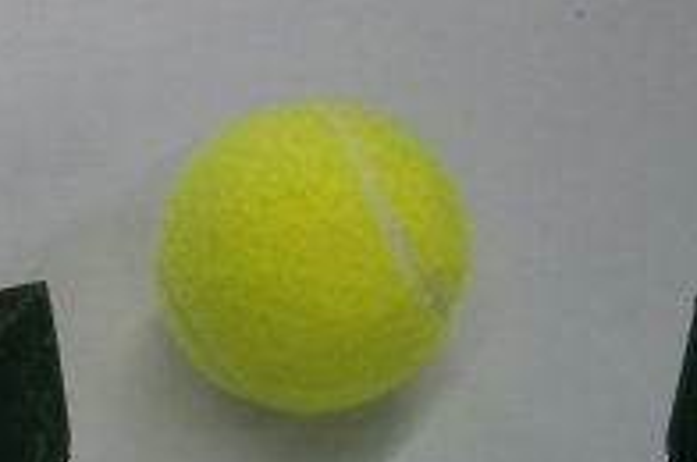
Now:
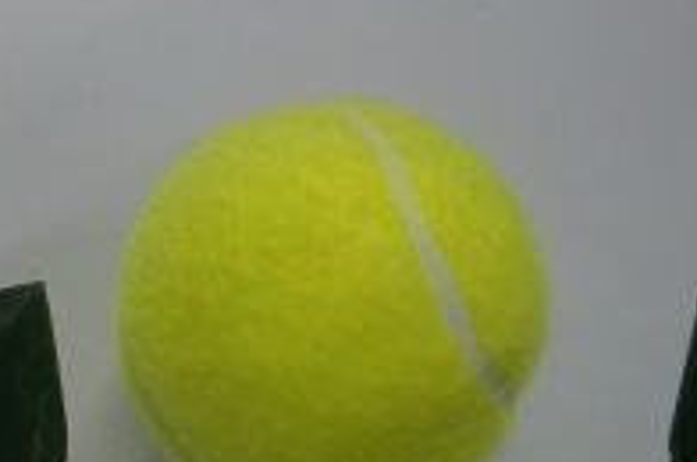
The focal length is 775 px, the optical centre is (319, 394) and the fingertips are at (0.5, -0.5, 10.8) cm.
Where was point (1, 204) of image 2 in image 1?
[32, 202]
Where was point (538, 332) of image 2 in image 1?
[459, 258]
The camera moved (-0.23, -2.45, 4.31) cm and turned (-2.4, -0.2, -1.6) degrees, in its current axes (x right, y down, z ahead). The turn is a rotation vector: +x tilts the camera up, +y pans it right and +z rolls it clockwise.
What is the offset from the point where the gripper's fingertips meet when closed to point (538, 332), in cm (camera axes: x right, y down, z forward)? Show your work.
Match in image 1: (459, 258)
Lens distortion: small
Without the rotation = (459, 258) rotated by (2.4, 0.2, 1.6) degrees = (467, 228)
Shift in y = 228 − 332 = -104 px
Pixels from centre = 228 − 394 = -166 px
Depth = (focal length × move down − pixels from centre × move ahead) / shift = (775 × (-2.45) − (-166) × 4.31) / (-104) = (-1898.75 − (-715.46)) / (-104) = -1183.29 / (-104) = 11.4 cm
Right of the camera = (x − centre x) × depth / focal length = (538 − 319) × 11.4 / 775 = 3.2 cm
Down from the camera = (y − centre y) × depth / focal length = (332 − 394) × 11.4 / 775 = -0.9 cm
Offset = (right, down, depth) − fingertips = (3.2, -0.9, 11.4) − (0.5, -0.5, 10.8) = (2.7, -0.4, 0.6) cm
Would the fingertips close on that exact spot? maybe
